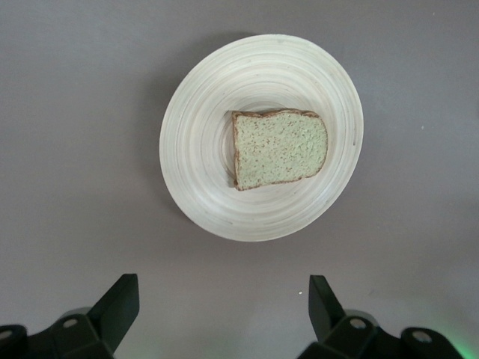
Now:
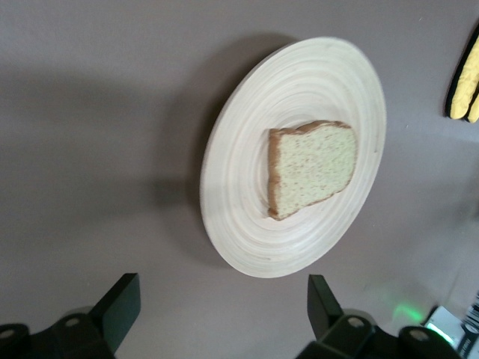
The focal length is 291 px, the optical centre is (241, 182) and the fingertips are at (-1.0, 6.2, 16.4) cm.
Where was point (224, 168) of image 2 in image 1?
[183, 136]
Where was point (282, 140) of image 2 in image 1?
[238, 120]
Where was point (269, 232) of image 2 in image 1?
[234, 201]
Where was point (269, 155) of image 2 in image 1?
[232, 133]
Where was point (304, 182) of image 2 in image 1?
[267, 161]
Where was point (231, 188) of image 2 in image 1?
[193, 155]
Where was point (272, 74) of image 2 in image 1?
[223, 64]
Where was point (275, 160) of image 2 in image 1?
[234, 137]
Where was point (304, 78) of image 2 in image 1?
[263, 69]
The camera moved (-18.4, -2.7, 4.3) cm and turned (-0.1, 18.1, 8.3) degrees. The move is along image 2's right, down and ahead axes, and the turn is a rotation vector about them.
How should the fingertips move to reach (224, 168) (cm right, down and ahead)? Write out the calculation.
Same point in image 1: (183, 136)
Lens distortion: small
Corrected for the turn = (183, 136) rotated by (0.1, -18.1, -8.3) degrees = (70, 147)
Parallax in x = 70 - 224 = -154 px
Pixels from centre = 70 - 241 = -171 px
Depth = (focal length × move right - pixels from centre × move ahead) / parallax = (291 × (-18.4) - (-171) × 4.3) / (-154) = (-5354.4 - (-735.3)) / (-154) = -4619.1 / (-154) = 30.0 cm
Right of the camera = (x - centre x) × depth / focal length = (224 - 241) × 30.0 / 291 = -1.8 cm
Down from the camera = (y - centre y) × depth / focal length = (168 - 182) × 30.0 / 291 = -1.4 cm
Offset = (right, down, depth) - fingertips = (-1.8, -1.4, 30.0) - (-1.0, 6.2, 16.4) = (-0.8, -7.6, 13.6) cm
Would closing now pinch that exact spot? no
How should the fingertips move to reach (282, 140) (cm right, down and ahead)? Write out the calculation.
Same point in image 1: (238, 120)
Lens distortion: small
Corrected for the turn = (238, 120) rotated by (0.1, -18.1, -8.3) degrees = (133, 124)
Parallax in x = 133 - 282 = -149 px
Pixels from centre = 133 - 241 = -108 px
Depth = (focal length × move right - pixels from centre × move ahead) / parallax = (291 × (-18.4) - (-108) × 4.3) / (-149) = (-5354.4 - (-464.4)) / (-149) = -4890 / (-149) = 32.8 cm
Right of the camera = (x - centre x) × depth / focal length = (282 - 241) × 32.8 / 291 = 4.6 cm
Down from the camera = (y - centre y) × depth / focal length = (140 - 182) × 32.8 / 291 = -4.7 cm
Offset = (right, down, depth) - fingertips = (4.6, -4.7, 32.8) - (-1.0, 6.2, 16.4) = (5.6, -10.9, 16.4) cm
Would closing now pinch that exact spot? no
